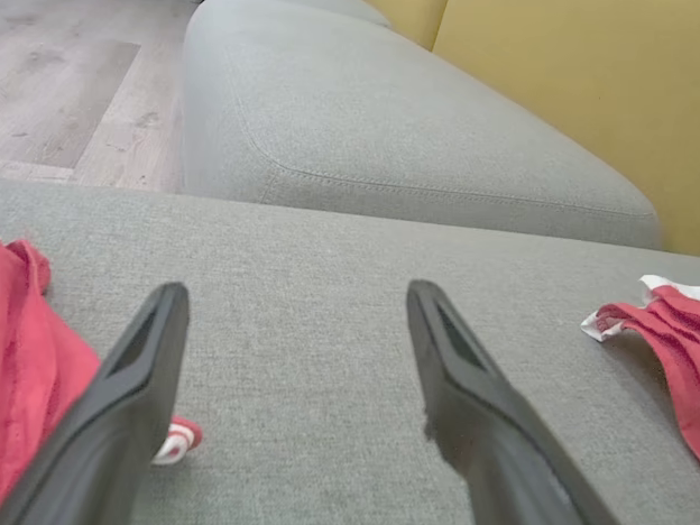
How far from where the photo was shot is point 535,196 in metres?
0.64

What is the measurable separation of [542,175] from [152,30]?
2174 mm

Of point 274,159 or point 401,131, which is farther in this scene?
point 401,131

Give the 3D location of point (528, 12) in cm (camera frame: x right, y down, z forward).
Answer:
(36.4, -51.0, 114.4)

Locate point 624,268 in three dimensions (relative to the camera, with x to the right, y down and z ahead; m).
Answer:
(0.198, 0.004, 0.416)

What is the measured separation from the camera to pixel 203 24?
114.1 centimetres

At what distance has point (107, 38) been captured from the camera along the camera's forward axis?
6.582ft

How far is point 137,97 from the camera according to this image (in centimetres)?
155.1

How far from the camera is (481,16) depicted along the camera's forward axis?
1330 millimetres

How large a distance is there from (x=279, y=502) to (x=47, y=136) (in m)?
1.28

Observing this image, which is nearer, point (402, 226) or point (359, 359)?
point (359, 359)

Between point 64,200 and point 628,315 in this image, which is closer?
point 628,315

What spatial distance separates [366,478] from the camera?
0.19 m

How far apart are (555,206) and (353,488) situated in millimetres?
533

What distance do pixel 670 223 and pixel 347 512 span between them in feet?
2.43

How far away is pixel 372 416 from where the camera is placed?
21.0 centimetres

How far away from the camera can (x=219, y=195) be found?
59.5 cm

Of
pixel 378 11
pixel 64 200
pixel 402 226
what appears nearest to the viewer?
pixel 64 200

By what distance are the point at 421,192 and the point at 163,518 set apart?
467mm

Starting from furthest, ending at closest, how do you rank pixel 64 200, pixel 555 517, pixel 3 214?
pixel 64 200 → pixel 3 214 → pixel 555 517

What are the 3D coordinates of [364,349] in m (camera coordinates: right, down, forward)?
(0.006, 0.038, 0.243)

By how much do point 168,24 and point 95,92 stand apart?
1190 millimetres

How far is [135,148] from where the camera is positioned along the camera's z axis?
125.7 cm
